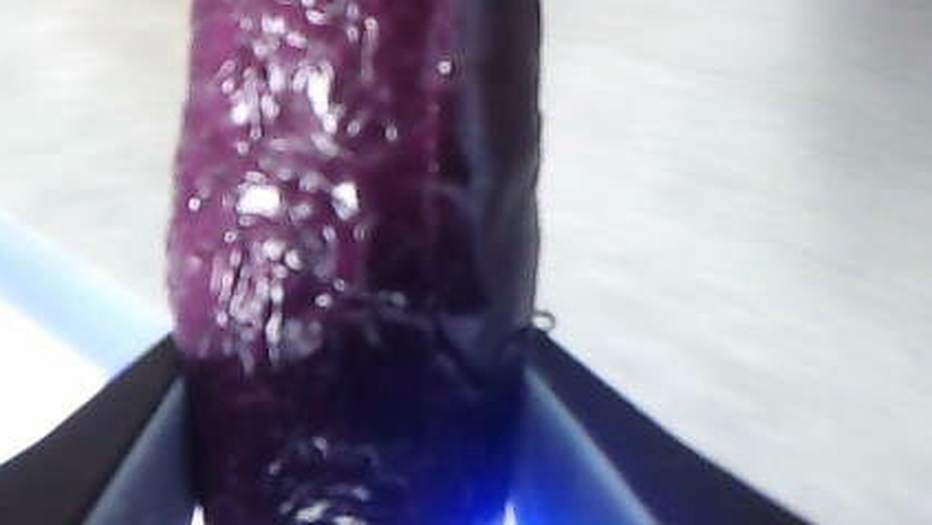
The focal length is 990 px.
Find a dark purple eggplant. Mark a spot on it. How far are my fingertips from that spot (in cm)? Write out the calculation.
Where the fingertips would meet: pixel (360, 343), depth ≈ 13.4 cm
Dark purple eggplant: pixel (355, 237), depth ≈ 10.0 cm
Forward = object depth - fingertip depth = 10.0 - 13.4 = -3.4 cm
Right of the fingertips ≈ 0.0 cm
Down from the fingertips ≈ -1.7 cm
Total distance = √(forward² + right² + down²) = √((-3.4)² + 0.0² + (-1.7)²) = 3.8 cm
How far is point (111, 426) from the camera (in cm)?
9.7
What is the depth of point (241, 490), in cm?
10.7
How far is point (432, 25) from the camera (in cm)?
9.9
